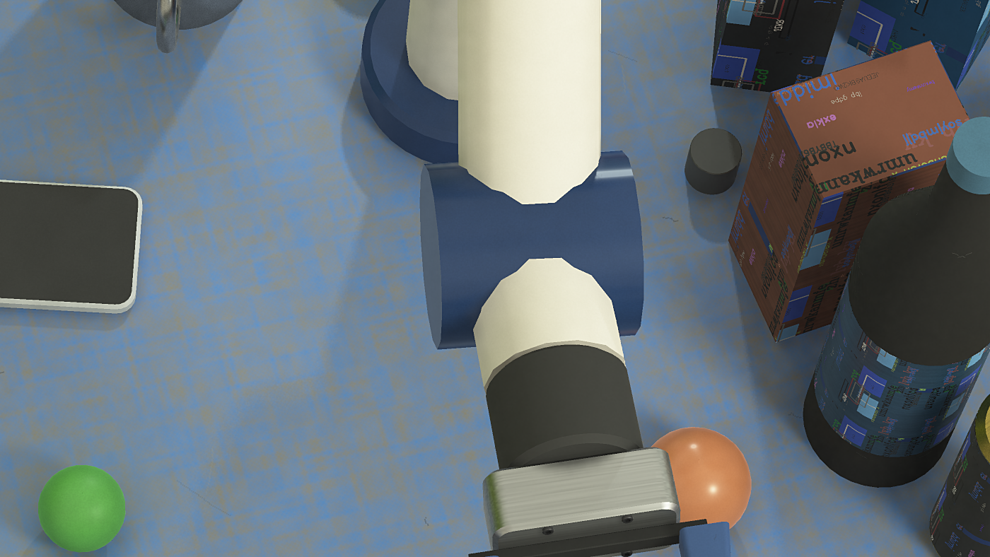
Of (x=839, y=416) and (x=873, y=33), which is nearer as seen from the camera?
(x=839, y=416)

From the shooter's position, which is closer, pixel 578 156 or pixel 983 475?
pixel 578 156

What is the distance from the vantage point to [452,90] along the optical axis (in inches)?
78.74

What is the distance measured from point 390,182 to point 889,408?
30.4 centimetres

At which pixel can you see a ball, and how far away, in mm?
(81, 508), 1889 mm

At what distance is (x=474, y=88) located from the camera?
1.709m

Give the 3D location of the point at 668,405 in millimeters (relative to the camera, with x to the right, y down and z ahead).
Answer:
(88, 65, 1981)

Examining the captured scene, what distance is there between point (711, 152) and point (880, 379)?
207 mm

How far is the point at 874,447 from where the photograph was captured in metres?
1.927

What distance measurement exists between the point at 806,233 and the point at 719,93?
0.187m

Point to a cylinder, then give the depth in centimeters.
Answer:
(713, 161), 201.7 centimeters

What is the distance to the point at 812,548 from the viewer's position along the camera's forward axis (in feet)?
6.407

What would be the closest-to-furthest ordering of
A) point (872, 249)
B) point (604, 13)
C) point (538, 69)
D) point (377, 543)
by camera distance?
point (538, 69), point (872, 249), point (377, 543), point (604, 13)

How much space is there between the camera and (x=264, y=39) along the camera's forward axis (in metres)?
2.056

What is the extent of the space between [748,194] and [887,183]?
0.115 m

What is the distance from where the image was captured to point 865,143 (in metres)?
1.868

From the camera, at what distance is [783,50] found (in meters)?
2.022

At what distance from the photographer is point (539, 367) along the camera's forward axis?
1.672m

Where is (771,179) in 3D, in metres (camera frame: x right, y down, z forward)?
(0.136, -0.049, 1.920)
